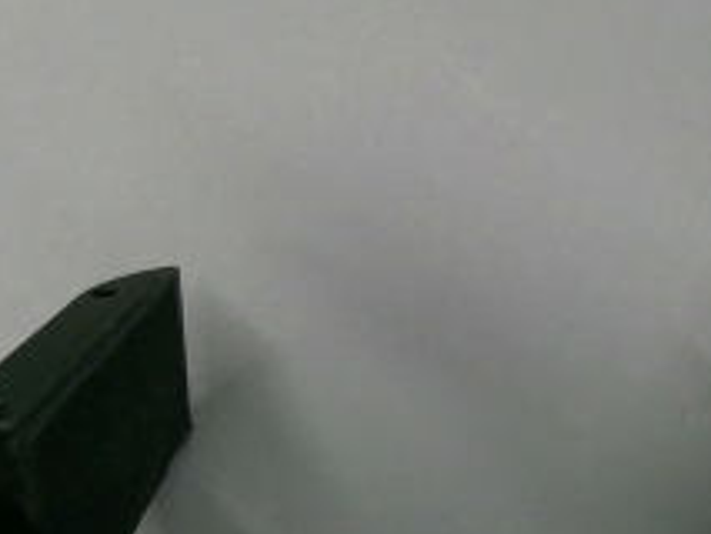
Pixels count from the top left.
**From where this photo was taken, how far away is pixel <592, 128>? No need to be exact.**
12 centimetres

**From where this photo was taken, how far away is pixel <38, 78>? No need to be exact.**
13 centimetres

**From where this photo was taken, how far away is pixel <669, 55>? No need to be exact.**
13 centimetres

